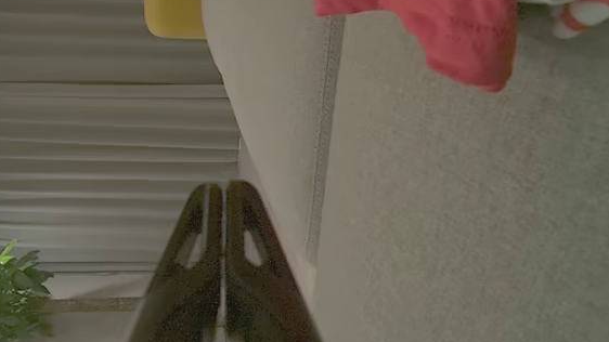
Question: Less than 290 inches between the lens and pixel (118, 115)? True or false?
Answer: true

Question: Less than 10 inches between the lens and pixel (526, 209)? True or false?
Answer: true

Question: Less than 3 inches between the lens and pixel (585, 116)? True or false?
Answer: false

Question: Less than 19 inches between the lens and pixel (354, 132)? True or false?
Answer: true

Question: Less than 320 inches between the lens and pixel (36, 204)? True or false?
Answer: true

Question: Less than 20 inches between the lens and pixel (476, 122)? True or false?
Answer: true

